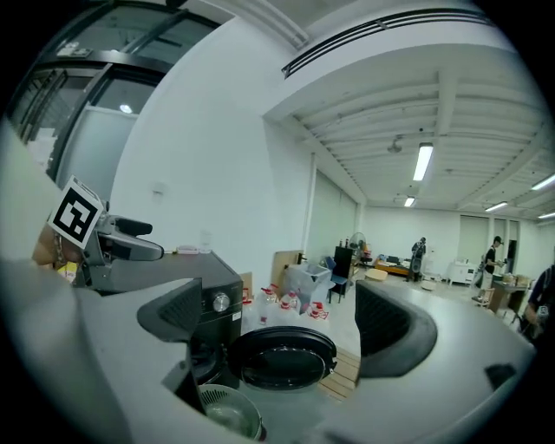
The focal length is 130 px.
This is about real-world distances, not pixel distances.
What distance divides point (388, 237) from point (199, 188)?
235.56 inches

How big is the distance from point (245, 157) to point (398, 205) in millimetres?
5709

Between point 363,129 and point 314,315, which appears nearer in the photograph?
point 314,315

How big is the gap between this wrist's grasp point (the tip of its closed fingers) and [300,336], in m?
0.459

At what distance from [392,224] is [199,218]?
601.7 centimetres

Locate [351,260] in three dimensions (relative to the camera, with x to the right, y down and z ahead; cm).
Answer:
(155.0, 86.4, 247.9)

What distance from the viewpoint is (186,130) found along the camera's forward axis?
0.858 m

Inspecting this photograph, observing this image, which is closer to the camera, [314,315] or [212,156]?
[314,315]

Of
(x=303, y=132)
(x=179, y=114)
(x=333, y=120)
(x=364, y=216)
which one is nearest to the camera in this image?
(x=179, y=114)

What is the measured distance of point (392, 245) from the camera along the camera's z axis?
404.6 centimetres

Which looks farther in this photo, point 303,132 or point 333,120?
point 303,132

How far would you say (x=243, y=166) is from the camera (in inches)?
50.58

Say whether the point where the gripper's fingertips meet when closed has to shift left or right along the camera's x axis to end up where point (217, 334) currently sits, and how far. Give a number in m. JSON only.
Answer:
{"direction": "left", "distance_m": 0.227}

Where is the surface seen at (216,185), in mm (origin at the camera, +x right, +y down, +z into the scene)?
(-569, -319, 1119)

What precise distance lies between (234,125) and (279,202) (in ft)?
3.414

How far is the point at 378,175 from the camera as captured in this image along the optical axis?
2709mm

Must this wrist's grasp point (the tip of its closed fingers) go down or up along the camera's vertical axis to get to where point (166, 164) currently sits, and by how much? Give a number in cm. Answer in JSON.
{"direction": "up", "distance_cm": 49.5}

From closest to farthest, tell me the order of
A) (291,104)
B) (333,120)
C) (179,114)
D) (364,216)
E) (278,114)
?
(179,114) → (291,104) → (278,114) → (333,120) → (364,216)

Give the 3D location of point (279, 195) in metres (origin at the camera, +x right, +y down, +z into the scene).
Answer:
(0.020, -0.313, 1.671)

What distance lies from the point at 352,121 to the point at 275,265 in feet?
7.496

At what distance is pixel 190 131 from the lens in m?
0.884

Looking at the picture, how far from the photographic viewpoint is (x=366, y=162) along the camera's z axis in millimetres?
2354

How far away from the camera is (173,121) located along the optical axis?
77.0 centimetres

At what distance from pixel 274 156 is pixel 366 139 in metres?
1.566

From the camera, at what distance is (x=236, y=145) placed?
120.1 cm

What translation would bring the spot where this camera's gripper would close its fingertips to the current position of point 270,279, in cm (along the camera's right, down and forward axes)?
(-10.0, 75.1, 155.1)

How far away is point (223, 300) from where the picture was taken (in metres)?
0.387
